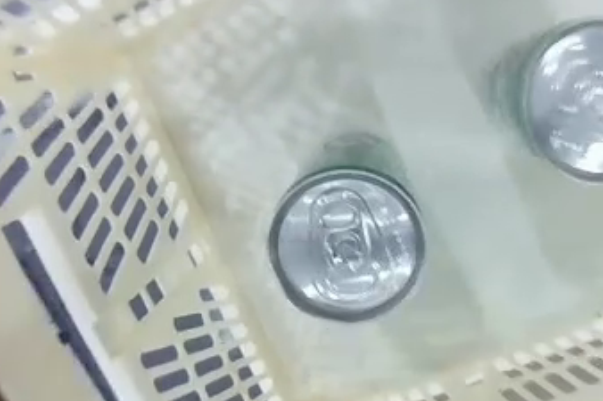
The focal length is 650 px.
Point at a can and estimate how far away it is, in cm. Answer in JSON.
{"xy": [348, 232], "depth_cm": 20.3}
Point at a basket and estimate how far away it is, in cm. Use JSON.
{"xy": [77, 100], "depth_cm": 26.4}
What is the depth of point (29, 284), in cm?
19.7
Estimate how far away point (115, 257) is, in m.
0.254
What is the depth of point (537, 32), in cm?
29.5
